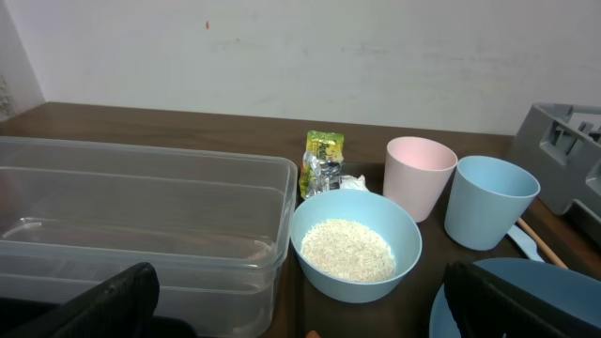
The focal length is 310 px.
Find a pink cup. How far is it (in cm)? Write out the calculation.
Position in the image: (416, 186)
Opposite edges: (386, 159), (442, 190)
Size in the image = √((442 − 386)² + (190 − 159)²) = 64 px
Actual size ≈ 6.8 cm
Distance from the camera = focal length × actual size ÷ size in the image = 310 × 6.8 ÷ 64 = 32.9 cm
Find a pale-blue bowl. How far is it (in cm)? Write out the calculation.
Position in the image: (358, 206)
Opposite edges: (310, 198), (396, 285)
Size in the image = √((396 − 310)² + (285 − 198)²) = 122 px
Actual size ≈ 12.0 cm
Distance from the camera = focal length × actual size ÷ size in the image = 310 × 12.0 ÷ 122 = 30.5 cm
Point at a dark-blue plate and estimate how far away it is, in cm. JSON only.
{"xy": [564, 287], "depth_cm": 25.1}
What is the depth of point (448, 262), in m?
0.315
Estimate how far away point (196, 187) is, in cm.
30.3
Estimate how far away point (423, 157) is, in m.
0.363
